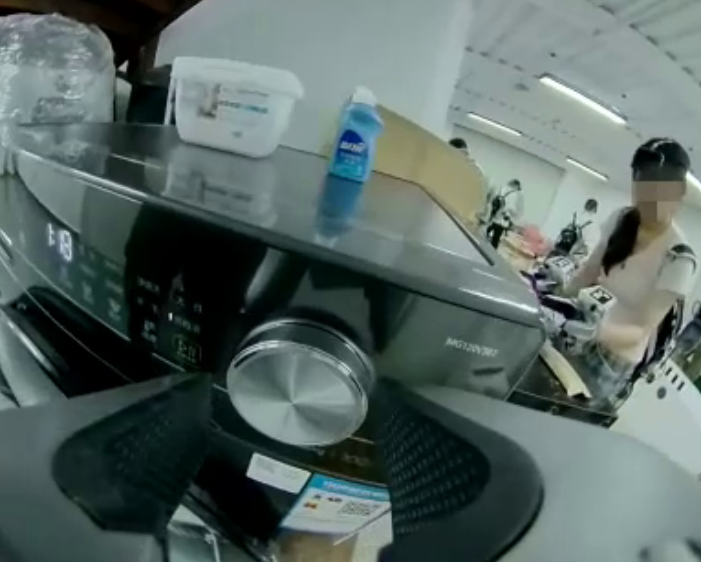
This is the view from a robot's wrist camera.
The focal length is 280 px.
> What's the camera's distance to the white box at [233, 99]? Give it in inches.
10.0 in.
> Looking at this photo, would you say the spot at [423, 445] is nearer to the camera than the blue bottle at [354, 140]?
Yes.
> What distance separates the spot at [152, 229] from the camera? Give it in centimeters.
10.9 cm.
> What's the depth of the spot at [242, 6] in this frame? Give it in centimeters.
101.3 cm.
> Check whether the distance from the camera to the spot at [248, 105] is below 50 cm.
Yes.
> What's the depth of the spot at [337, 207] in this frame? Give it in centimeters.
15.1 cm.
